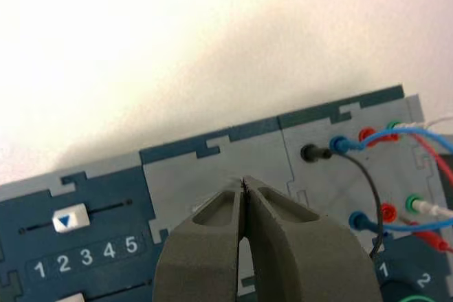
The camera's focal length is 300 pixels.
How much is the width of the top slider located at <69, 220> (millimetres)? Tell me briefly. The top slider located at <69, 220> has a width of 15mm.
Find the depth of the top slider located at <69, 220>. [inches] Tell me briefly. The top slider located at <69, 220> lies at roughly 7.5in from the camera.
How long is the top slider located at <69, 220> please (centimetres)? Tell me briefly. A ruler laid along the top slider located at <69, 220> would read about 2.2cm.
